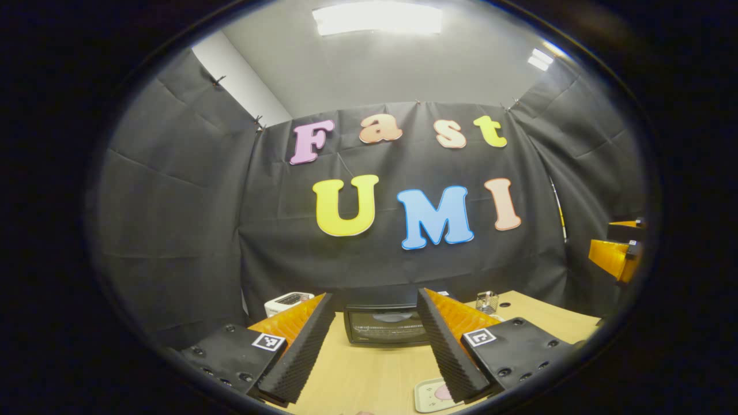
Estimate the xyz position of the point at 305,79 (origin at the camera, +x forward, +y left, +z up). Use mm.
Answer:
(1641, 791, 1873)

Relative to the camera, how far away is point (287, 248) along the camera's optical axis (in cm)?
91.3

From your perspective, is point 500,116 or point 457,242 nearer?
point 457,242

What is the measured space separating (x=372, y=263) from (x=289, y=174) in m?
0.776

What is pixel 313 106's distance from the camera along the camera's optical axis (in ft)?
7.014

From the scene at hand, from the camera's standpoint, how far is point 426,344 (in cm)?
44.8

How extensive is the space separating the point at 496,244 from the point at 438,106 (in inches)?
45.27

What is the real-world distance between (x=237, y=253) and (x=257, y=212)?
0.996ft

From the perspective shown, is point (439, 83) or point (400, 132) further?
point (439, 83)

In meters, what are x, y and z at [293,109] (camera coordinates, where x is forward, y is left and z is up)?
(2.158, 1.113, 1.697)

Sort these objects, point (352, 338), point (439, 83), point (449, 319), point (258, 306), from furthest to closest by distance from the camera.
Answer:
point (439, 83), point (258, 306), point (352, 338), point (449, 319)

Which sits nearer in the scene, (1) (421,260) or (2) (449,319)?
(2) (449,319)

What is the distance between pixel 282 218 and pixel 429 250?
0.812 meters

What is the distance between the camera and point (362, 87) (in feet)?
6.079

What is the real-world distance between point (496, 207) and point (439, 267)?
0.490 metres

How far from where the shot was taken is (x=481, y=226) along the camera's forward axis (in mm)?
832

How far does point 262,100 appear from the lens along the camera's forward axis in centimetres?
154.5

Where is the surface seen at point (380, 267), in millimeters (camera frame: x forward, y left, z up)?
(868, -55, -309)

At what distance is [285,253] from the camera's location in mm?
909

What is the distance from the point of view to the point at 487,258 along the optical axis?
0.783 m

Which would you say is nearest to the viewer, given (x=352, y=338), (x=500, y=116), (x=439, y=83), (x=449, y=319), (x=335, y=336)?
(x=449, y=319)

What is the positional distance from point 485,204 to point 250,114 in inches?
75.96

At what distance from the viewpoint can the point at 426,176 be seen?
0.948 meters
